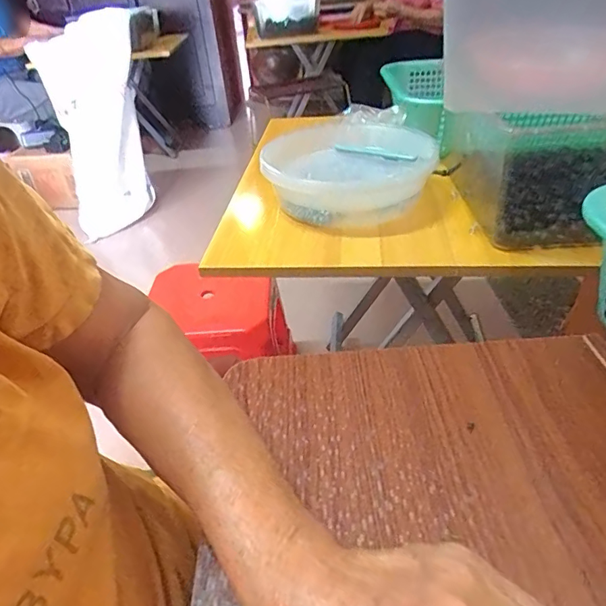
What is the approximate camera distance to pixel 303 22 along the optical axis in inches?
87.24

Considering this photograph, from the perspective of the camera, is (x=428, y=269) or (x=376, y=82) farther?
(x=376, y=82)

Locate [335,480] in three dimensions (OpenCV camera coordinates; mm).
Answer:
(20, 108, 289)

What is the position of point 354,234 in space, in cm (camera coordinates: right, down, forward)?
(6.5, -8.6, 59.9)

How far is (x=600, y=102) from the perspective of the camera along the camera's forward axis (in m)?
0.58

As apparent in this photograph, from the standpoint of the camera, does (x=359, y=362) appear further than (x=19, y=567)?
Yes

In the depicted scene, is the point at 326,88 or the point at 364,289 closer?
the point at 364,289

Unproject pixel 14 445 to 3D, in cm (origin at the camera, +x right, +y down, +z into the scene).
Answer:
(-11.6, 5.7, 19.1)

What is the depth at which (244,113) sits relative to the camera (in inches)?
107.90

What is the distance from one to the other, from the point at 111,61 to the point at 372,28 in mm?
1020

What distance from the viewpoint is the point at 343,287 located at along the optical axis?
53.27 inches

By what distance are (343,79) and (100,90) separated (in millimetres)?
933

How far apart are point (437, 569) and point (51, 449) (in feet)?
0.54

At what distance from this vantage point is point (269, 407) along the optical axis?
336 millimetres

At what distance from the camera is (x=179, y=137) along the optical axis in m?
2.42

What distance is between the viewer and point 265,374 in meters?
0.36

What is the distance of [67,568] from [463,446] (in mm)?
226

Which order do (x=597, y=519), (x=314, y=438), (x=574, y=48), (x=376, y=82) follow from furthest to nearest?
1. (x=376, y=82)
2. (x=574, y=48)
3. (x=314, y=438)
4. (x=597, y=519)

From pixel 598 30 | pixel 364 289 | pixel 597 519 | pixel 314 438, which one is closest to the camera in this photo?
pixel 597 519

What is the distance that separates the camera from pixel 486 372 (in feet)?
1.15

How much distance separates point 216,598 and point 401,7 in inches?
91.34

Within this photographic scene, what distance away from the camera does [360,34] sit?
1.80 metres

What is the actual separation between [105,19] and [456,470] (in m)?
1.68
